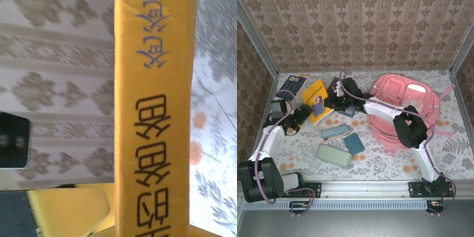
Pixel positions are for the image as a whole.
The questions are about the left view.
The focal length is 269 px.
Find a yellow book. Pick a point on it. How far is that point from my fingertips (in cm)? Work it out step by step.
Where the fingertips would meet: pixel (149, 235), depth: about 9.3 cm
Yellow book: pixel (154, 72), depth: about 5.0 cm
Forward = object depth - fingertip depth = 5.0 - 9.3 = -4.3 cm
Right of the fingertips: about 0.0 cm
Down from the fingertips: about -4.7 cm
Distance = sqrt(forward^2 + right^2 + down^2) = sqrt((-4.3)^2 + 0.0^2 + (-4.7)^2) = 6.4 cm
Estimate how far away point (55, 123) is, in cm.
49.4
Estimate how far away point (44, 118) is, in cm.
48.1
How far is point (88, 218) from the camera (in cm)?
13.7
